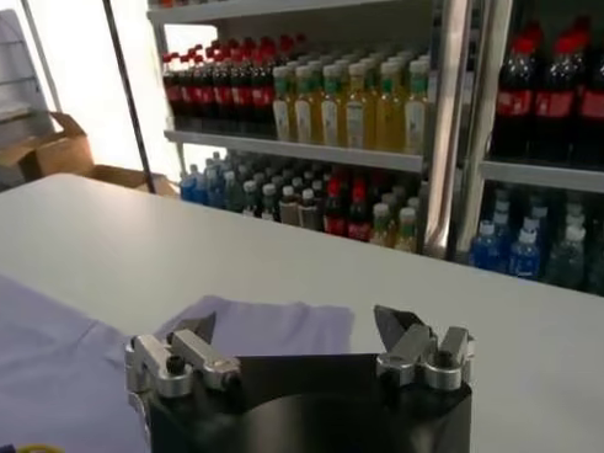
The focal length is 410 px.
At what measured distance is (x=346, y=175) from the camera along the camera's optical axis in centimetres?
117.0

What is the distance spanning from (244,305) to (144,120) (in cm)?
225.6

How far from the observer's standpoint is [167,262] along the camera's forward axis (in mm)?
478

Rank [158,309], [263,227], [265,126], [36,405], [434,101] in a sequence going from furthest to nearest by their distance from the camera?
[265,126], [434,101], [263,227], [158,309], [36,405]

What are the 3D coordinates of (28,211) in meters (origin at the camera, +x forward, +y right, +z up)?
(0.648, -0.452, 0.025)

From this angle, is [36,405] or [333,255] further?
[333,255]

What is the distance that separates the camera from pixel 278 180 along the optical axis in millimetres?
1273

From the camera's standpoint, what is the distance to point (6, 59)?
2722mm

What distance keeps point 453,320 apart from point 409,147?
2.173 ft

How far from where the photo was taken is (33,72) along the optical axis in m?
2.81

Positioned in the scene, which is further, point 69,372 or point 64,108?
point 64,108

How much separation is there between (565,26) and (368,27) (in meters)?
0.49

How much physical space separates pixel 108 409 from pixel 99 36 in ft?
8.41

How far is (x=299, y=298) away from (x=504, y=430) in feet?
0.65

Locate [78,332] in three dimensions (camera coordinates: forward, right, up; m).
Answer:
(0.373, -0.213, -0.101)

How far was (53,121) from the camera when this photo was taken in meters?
2.95

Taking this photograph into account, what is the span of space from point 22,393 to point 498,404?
362mm

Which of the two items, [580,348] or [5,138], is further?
[5,138]

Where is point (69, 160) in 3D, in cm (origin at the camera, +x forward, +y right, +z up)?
(259.5, -152.9, 43.2)

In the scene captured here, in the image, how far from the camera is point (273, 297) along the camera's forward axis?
15.85 inches

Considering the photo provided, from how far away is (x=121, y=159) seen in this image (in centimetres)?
268.8

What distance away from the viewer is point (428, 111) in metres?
0.78

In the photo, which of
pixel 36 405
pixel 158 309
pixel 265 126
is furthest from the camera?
pixel 265 126
